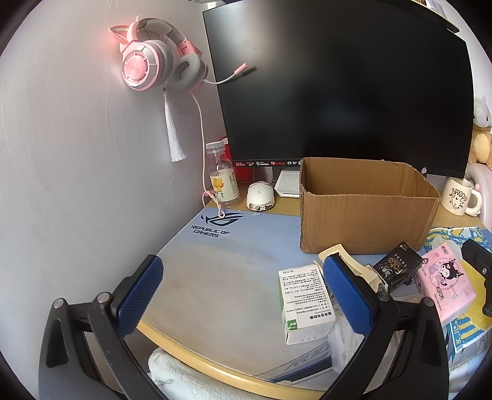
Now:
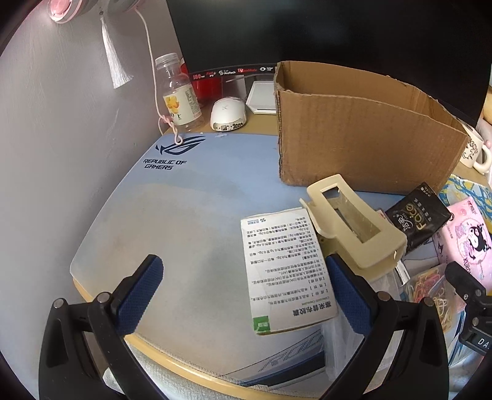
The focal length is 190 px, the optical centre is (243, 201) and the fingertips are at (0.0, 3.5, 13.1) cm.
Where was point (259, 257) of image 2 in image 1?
[290, 290]
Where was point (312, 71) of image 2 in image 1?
[325, 165]
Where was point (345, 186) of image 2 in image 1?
[344, 252]
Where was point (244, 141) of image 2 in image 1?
[274, 221]
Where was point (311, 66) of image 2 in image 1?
[325, 161]
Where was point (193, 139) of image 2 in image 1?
[233, 215]
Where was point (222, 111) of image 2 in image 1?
[257, 194]
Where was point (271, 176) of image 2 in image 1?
[294, 246]
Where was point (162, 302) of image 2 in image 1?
[215, 326]
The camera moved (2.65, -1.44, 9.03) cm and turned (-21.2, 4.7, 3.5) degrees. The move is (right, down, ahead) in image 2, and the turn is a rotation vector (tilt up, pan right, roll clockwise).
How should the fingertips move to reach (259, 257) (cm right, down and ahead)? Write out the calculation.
Same point in image 1: (290, 290)
Lens distortion: too large to triangulate
Depth: about 10.7 cm
Right of the camera = (x - centre x) * depth / focal length = (259 - 243) * 10.7 / 190 = 0.9 cm
Down from the camera = (y - centre y) * depth / focal length = (257 - 201) * 10.7 / 190 = 3.2 cm
From the fingertips = (right, down, depth) - fingertips = (0.9, 3.2, 10.7) - (0.0, 3.5, 13.1) = (0.9, -0.3, -2.4) cm
Between the fingers? yes
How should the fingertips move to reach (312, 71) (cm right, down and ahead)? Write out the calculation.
Same point in image 1: (325, 165)
Lens distortion: too large to triangulate
Depth: about 21.0 cm
Right of the camera: about 9.8 cm
Down from the camera: about -18.4 cm
From the fingertips = (right, down, depth) - fingertips = (9.8, -18.4, 21.0) - (0.0, 3.5, 13.1) = (9.8, -21.9, 7.9) cm
Between the fingers? no
